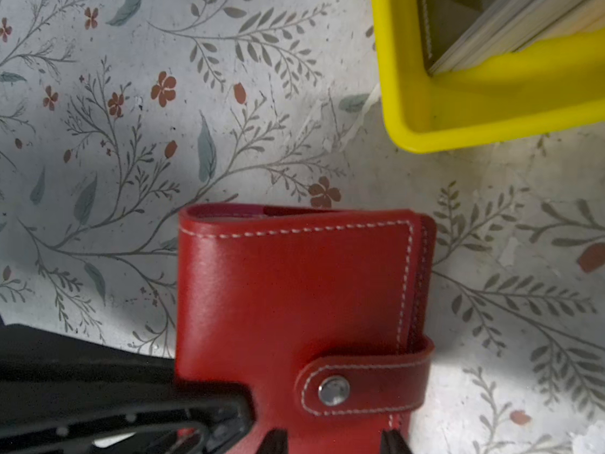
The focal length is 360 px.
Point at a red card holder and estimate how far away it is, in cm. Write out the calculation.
Pixel: (304, 287)
Edge pixels: (177, 369), (427, 375)
Size in the image = sqrt((427 - 177)^2 + (375 - 369)^2) = 250 px
Actual size ≈ 7.7 cm
Distance = focal length * actual size / size in the image = 360 * 7.7 / 250 = 11.1 cm
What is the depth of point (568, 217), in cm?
12.5
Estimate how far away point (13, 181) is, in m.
0.243
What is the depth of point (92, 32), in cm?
20.6
